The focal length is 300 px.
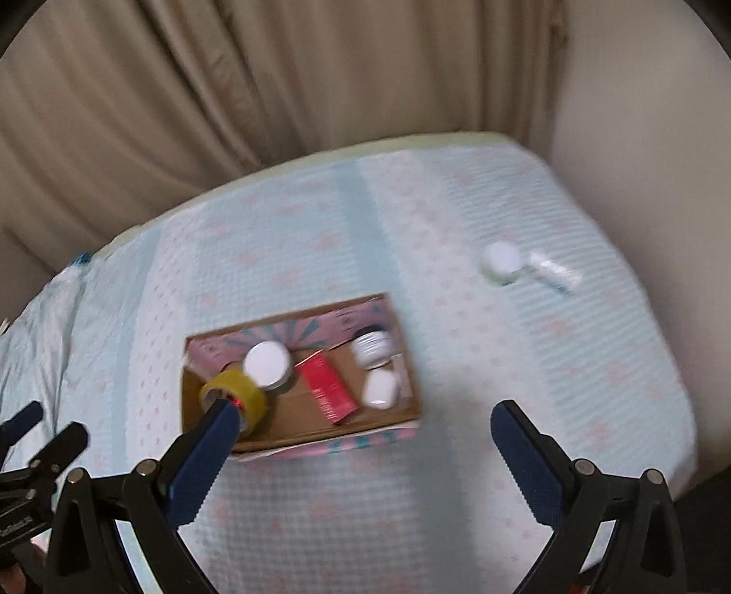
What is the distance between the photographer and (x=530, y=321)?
16.39 inches

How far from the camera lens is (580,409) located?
1.063 feet

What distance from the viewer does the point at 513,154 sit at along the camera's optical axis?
0.658 metres

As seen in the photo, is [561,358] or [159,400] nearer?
[561,358]

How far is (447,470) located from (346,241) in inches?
16.71

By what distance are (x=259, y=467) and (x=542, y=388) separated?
0.427 metres

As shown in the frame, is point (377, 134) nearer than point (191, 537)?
No

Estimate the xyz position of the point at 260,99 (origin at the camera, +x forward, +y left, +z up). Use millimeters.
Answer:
(656, 289, 559)

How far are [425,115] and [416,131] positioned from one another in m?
0.057

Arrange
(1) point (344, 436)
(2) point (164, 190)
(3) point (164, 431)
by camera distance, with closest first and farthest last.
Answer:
(1) point (344, 436) → (3) point (164, 431) → (2) point (164, 190)

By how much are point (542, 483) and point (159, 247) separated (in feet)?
2.822

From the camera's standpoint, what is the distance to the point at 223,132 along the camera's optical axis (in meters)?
0.652

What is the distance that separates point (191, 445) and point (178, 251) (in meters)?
0.704

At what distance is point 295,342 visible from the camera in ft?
1.379

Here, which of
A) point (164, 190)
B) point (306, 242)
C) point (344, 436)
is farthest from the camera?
point (164, 190)

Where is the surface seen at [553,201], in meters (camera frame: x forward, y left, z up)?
(0.560, -0.433, 0.230)

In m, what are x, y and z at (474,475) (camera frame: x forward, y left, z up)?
(0.316, -0.144, -0.229)

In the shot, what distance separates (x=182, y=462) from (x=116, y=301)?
791 mm

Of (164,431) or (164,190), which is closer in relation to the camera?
(164,431)

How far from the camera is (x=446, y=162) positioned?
2.128ft

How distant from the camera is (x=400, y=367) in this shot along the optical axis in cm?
33.9

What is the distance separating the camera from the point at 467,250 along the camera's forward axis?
508mm

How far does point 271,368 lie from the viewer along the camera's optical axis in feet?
1.268
